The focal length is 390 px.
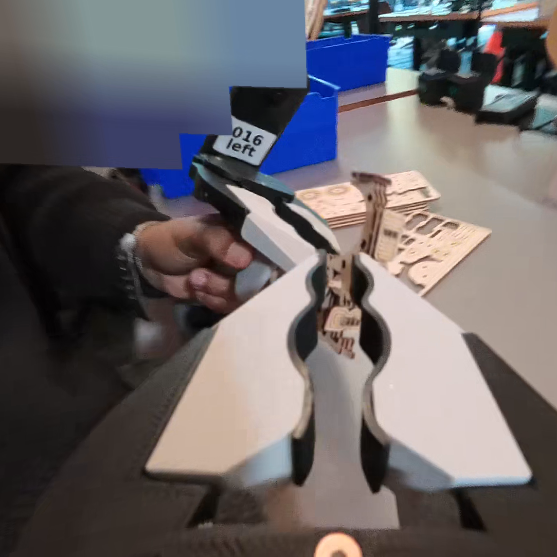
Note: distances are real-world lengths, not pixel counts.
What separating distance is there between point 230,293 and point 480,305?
19.6 centimetres

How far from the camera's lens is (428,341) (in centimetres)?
8.6

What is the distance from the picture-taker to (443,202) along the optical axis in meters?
0.446

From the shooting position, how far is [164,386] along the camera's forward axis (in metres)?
0.084

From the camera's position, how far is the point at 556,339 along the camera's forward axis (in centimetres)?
25.1

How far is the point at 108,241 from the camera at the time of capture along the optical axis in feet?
1.133

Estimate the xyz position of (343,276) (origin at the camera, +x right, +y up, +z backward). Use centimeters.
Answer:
(3.3, 0.1, -19.3)

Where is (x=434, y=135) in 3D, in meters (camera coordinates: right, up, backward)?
(0.267, 0.243, -0.641)

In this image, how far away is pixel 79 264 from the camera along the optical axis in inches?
14.14

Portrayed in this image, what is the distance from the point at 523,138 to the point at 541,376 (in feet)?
1.582

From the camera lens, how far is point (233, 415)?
0.246 feet

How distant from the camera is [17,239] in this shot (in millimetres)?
375

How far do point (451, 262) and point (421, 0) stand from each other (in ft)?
12.228

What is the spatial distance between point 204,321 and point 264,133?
0.517ft

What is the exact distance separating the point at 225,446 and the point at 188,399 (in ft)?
0.048

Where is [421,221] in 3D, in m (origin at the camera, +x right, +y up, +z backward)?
(0.161, 0.063, -0.419)

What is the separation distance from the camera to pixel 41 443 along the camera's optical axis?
0.235 metres

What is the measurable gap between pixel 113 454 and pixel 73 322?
0.338 metres
